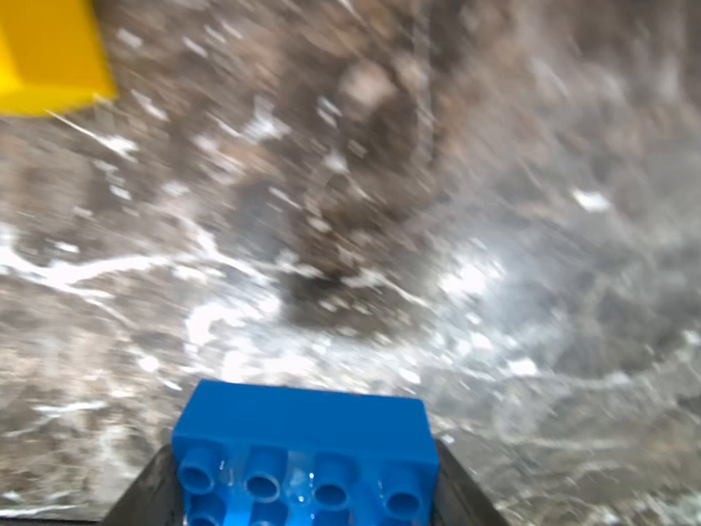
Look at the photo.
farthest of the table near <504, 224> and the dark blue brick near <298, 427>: The table.
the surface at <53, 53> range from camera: 8.9 centimetres.
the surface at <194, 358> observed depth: 15.0 centimetres.
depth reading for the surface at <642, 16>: 10.4 centimetres.
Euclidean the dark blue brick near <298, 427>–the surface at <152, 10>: 12.8 centimetres.
